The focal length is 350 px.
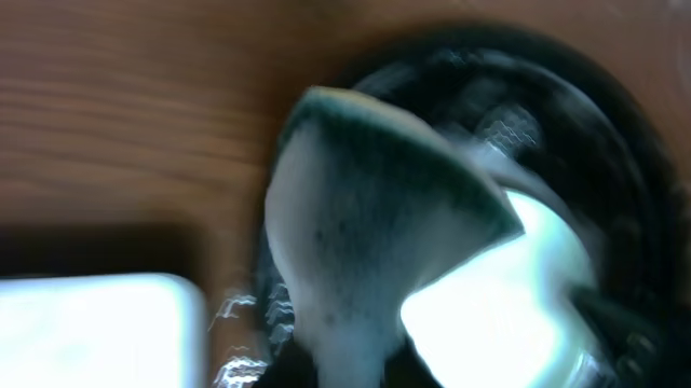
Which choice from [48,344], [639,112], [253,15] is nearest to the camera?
[48,344]

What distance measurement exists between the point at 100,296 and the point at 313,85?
0.606 feet

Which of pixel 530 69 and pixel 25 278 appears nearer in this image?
pixel 25 278

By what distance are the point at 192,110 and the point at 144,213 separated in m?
0.074

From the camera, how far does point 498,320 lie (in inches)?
10.63

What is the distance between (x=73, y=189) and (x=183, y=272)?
83 millimetres

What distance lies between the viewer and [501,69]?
0.888 feet

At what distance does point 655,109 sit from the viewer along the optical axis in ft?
1.040

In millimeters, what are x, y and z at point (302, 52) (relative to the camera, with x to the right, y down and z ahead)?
(-32, -101, 247)

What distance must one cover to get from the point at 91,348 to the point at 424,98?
0.266 m

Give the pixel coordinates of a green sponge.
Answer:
(377, 205)

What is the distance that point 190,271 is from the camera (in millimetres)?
229

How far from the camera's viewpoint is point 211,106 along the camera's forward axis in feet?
0.765

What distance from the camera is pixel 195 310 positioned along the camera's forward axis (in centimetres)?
20.8

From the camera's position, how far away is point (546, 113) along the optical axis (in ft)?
0.932

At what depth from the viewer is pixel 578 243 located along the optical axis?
0.287 m

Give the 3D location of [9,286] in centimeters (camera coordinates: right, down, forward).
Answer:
(-18.1, 4.9, 18.6)

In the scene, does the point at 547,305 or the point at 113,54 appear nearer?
the point at 113,54
